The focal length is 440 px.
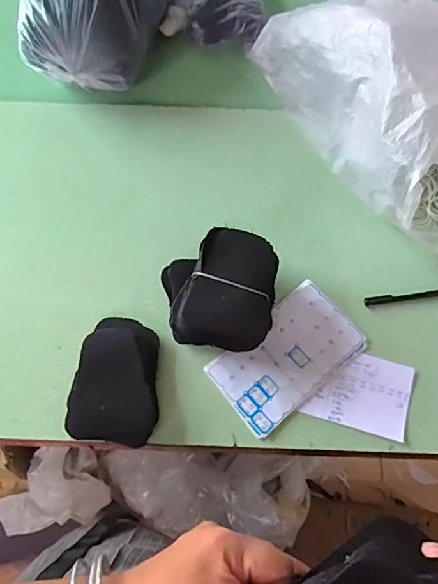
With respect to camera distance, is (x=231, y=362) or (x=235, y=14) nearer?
(x=231, y=362)

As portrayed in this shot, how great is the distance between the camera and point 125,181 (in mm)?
670

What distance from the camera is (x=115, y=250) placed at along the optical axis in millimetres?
658

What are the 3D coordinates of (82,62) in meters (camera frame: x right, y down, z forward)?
(-0.198, -0.332, 0.643)

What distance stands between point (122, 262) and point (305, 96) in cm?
36.7

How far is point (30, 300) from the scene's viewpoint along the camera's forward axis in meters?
0.658

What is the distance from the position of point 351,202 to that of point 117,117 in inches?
15.13

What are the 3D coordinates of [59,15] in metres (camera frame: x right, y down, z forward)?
(-0.222, -0.383, 0.616)

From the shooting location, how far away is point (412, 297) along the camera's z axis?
0.650 metres

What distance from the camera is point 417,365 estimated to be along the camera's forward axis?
0.626m

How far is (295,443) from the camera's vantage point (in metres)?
0.601

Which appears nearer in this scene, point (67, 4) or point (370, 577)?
point (370, 577)

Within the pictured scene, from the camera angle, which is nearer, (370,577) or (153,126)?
(370,577)

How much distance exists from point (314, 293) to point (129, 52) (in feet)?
1.435

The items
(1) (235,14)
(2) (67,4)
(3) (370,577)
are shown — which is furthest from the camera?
(1) (235,14)

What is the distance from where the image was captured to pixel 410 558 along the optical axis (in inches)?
10.28

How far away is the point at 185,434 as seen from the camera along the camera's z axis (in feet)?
1.968

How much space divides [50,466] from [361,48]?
763 millimetres

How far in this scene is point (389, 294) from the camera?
64.4cm

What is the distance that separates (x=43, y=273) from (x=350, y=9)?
56.4 cm

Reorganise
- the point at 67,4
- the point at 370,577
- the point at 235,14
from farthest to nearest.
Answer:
the point at 235,14 > the point at 67,4 > the point at 370,577

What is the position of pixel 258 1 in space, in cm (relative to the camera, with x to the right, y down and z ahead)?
(6.3, -46.4, 70.9)

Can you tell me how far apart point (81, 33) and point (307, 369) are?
56.8 cm
